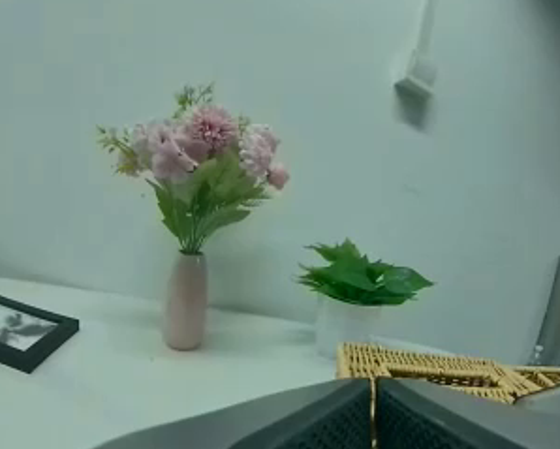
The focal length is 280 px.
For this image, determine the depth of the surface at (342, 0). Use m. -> 0.558
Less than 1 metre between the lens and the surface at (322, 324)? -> yep
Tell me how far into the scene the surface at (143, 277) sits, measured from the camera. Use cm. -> 52.6
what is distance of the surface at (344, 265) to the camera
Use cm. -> 40.3
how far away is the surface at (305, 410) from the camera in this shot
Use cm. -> 8.0
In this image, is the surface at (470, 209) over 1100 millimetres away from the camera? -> nope
